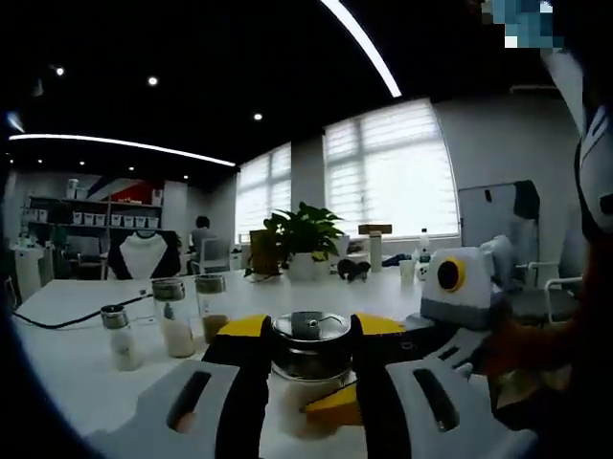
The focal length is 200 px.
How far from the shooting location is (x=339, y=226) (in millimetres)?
2665

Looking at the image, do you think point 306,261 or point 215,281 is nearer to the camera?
point 215,281

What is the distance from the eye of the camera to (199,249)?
2.365 meters

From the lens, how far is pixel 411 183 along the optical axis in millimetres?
2095

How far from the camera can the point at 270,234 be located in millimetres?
1026

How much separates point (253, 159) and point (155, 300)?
414.5 cm

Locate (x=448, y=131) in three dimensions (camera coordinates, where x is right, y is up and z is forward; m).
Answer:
(1.544, 1.094, 1.722)

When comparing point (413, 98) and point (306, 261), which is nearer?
point (306, 261)

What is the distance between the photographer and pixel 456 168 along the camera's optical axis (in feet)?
5.567

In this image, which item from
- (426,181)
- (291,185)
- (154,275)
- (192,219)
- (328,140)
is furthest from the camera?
(192,219)

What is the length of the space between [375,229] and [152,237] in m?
1.728

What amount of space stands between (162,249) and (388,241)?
2.141 m

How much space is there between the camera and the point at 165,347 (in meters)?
0.226

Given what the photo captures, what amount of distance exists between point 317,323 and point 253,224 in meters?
3.880

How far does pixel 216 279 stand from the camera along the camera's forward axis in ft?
0.985

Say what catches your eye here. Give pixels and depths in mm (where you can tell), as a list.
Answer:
- seasoning bottle (308, 337): 84 mm
- black cable (55, 326)
- potted plant (302, 239): 924 mm
- white table (77, 368)

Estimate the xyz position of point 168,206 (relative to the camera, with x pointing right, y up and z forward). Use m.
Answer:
(-3.505, 0.517, 3.946)

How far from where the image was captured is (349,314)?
448 millimetres
